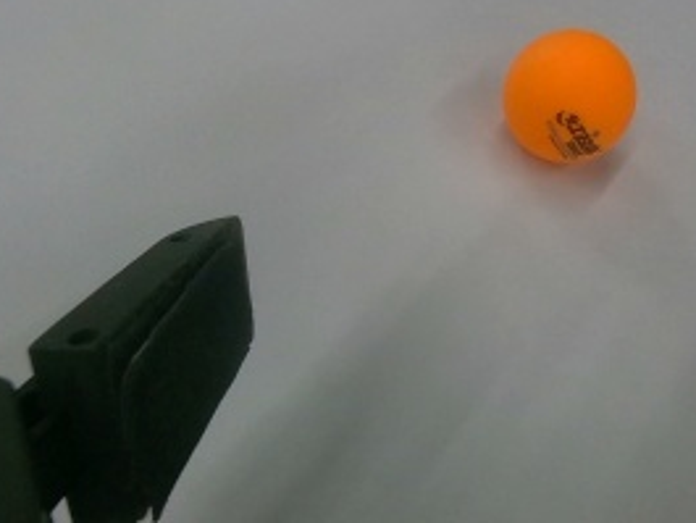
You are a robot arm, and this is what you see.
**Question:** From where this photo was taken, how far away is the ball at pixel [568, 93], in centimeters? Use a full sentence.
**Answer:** From where the picture was taken, the ball at pixel [568, 93] is about 15.8 centimeters away.

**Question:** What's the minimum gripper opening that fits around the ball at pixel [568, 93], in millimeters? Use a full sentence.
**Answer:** In reality, the ball at pixel [568, 93] is 38 millimeters wide.

